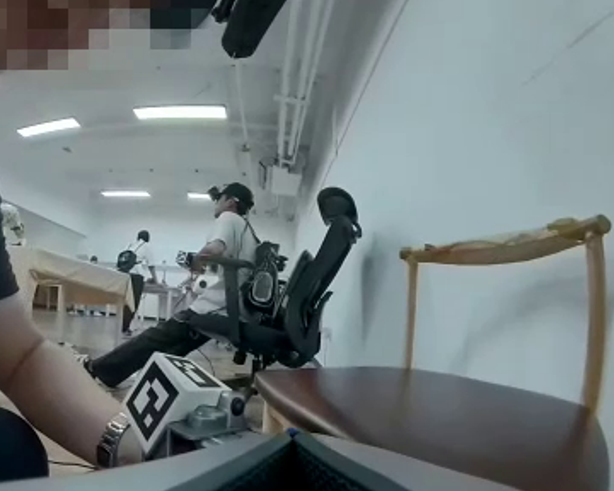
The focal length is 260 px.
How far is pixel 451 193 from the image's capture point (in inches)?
30.60

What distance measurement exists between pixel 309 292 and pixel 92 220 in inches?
248.40

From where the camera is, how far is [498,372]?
447 millimetres

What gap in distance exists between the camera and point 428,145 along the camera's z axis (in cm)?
95.2

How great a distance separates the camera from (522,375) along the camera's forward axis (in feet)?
1.26

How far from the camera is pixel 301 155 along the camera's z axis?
175.44 inches

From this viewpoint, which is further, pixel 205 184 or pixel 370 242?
pixel 205 184

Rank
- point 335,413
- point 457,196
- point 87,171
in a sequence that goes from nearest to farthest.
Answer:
point 335,413
point 457,196
point 87,171

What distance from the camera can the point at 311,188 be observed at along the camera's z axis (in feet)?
13.73

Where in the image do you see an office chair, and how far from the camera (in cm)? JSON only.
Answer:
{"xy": [307, 290], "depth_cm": 114.8}

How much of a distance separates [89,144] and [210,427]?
5830 millimetres

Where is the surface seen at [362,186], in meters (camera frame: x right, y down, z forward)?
(0.368, -0.400, 1.753)

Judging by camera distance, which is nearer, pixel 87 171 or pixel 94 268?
pixel 94 268

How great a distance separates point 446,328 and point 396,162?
85.3 centimetres

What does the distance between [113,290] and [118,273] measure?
168 mm

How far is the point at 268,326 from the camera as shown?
117.9 centimetres

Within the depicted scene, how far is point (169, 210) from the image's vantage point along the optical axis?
17.841 ft

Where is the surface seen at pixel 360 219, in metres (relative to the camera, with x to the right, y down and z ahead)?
(0.347, -0.177, 1.694)
